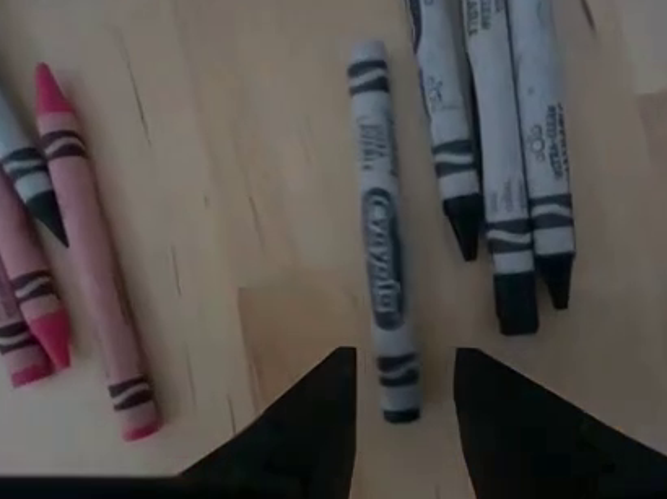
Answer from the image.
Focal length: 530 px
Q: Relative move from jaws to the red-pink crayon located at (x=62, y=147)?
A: 3 in left, 2 in up, 1 in forward
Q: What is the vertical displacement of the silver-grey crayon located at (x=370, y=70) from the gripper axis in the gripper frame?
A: 2 in up
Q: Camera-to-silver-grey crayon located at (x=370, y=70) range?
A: 4 in
